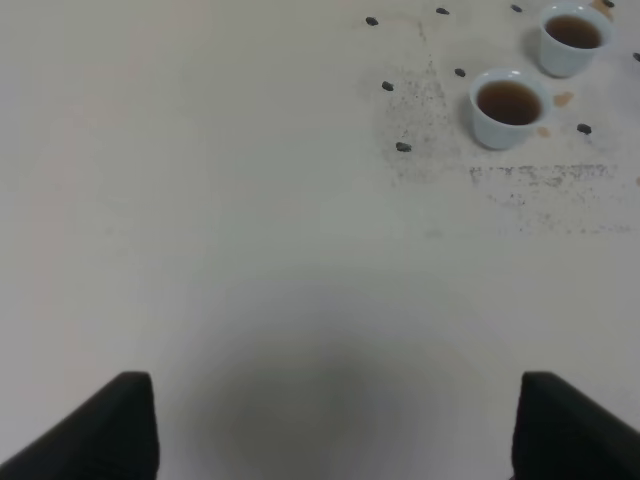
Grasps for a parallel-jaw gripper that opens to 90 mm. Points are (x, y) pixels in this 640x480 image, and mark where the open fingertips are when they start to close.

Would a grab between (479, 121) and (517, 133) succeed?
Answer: No

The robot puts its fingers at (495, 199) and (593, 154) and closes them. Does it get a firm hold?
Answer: No

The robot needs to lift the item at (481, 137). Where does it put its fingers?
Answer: [[447, 109], [551, 146]]

